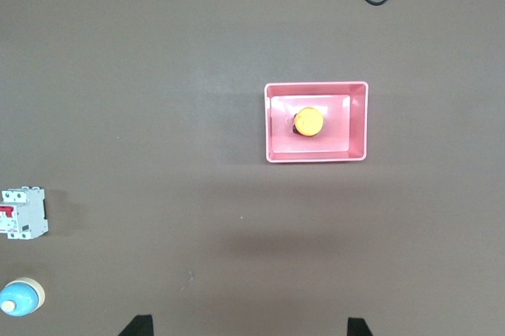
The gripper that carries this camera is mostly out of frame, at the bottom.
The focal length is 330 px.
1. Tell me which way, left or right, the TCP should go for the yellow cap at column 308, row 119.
Right.
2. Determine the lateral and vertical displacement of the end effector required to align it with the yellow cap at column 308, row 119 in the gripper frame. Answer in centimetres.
5.9 centimetres to the right and 14.3 centimetres up.
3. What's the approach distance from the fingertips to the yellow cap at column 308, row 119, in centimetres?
~30.4 centimetres.
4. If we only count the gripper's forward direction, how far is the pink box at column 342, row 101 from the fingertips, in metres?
~0.382 metres.
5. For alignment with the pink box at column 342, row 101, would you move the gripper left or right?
Right.
